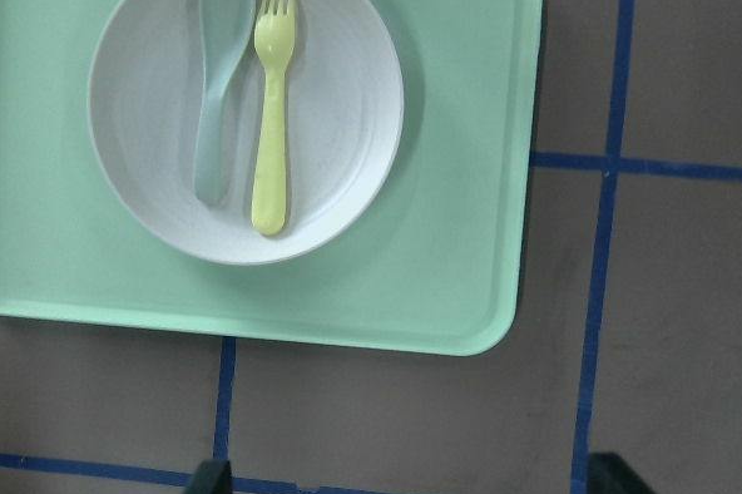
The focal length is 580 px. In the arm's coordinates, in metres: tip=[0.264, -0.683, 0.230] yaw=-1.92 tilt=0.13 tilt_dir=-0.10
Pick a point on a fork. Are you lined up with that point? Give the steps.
Fork: at (275, 31)
Going straight down, the gripper lands at: (395, 352)
Gap right in the image ≈ -0.071 m
Gap up in the image ≈ 0.206 m
Image right, in the arm's axes = (cos(yaw), sin(yaw)) = (cos(-1.92), sin(-1.92)) = (-0.342, -0.940)
Image up, in the arm's axes = (-sin(yaw), cos(yaw)) = (0.940, -0.342)
Move = gap right × image right + gap up × image up = -0.071 × (-0.342, -0.940) + 0.206 × (0.940, -0.342) = (0.218, -0.004) m
Target = tip + move = (0.264, -0.683) + (0.218, -0.004) = (0.482, -0.687) m
Length of the move = √(0.218² + (-0.004)²) = 0.218 m
Lined up (within 0.02 m)? 0.218 ≥ 0.02, so no
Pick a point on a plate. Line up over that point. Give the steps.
Plate: at (147, 75)
Going straight down, the gripper lands at: (395, 352)
Gap right in the image ≈ -0.157 m
Gap up in the image ≈ 0.185 m
Image right, in the arm's axes = (cos(yaw), sin(yaw)) = (cos(-1.92), sin(-1.92)) = (-0.342, -0.940)
Image up, in the arm's axes = (-sin(yaw), cos(yaw)) = (0.940, -0.342)
Move = gap right × image right + gap up × image up = -0.157 × (-0.342, -0.940) + 0.185 × (0.940, -0.342) = (0.228, 0.084) m
Target = tip + move = (0.264, -0.683) + (0.228, 0.084) = (0.492, -0.599) m
Length of the move = √(0.228² + 0.084²) = 0.243 m
Already lined up (within 0.02 m)? 0.243 ≥ 0.02, so no
